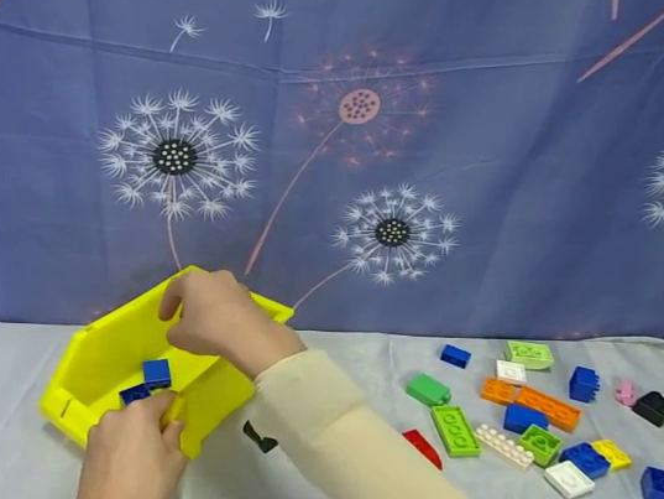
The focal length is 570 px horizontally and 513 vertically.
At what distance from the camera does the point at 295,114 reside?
24.01 inches

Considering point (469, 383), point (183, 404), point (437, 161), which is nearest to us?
point (183, 404)

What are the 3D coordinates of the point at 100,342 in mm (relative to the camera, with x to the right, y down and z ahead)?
(-260, 117, 617)

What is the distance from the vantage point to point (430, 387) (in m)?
0.729

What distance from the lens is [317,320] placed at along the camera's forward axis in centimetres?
80.8

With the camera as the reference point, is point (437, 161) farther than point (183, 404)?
Yes

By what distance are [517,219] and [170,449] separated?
486 mm

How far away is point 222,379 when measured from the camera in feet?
1.943

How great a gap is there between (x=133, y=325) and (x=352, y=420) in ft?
1.172

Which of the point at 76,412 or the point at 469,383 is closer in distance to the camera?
the point at 76,412

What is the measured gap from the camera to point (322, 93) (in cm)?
59.8

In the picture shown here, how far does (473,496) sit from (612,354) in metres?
0.346

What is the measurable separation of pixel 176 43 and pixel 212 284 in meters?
0.277

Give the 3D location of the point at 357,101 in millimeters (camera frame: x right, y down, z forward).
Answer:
(25, -172, 606)

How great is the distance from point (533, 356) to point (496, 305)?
0.268ft

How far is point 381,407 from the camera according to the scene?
696mm

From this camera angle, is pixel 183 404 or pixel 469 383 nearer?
pixel 183 404

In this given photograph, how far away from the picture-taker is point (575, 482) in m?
0.634

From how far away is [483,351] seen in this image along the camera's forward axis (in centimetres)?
81.9

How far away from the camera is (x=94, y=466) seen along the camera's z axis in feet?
1.427

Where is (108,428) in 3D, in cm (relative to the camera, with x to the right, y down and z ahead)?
(-18.3, 16.2, 45.1)

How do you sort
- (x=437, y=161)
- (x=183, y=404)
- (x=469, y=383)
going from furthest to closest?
1. (x=469, y=383)
2. (x=437, y=161)
3. (x=183, y=404)

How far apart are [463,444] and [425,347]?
16.7 centimetres
